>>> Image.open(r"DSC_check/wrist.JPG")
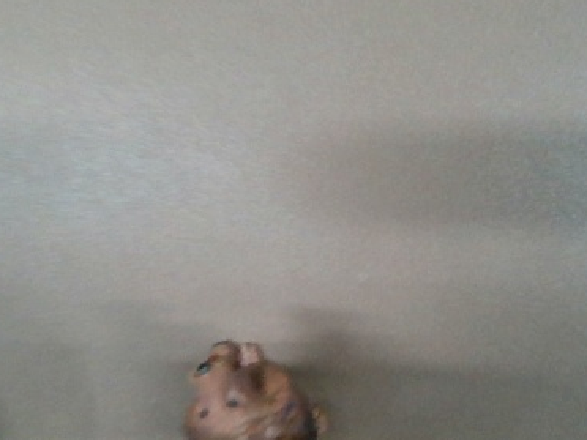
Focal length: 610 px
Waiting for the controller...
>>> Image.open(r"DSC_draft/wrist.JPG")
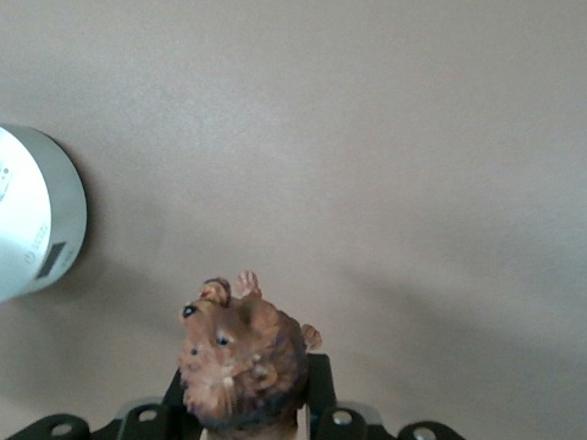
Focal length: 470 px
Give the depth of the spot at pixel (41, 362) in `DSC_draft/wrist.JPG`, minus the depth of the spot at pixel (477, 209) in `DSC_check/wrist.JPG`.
127 mm.
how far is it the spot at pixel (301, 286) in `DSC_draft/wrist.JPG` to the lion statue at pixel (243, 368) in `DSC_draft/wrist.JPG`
About 181 mm.
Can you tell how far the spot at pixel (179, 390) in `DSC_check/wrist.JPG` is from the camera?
About 212 mm.
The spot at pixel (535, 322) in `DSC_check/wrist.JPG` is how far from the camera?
About 200 mm.
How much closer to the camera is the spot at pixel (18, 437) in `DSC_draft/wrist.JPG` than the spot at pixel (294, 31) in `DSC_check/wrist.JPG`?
93 mm.
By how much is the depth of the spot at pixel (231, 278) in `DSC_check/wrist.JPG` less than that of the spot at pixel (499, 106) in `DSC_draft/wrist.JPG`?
58 mm.
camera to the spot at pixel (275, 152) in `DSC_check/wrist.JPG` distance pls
About 203 mm.
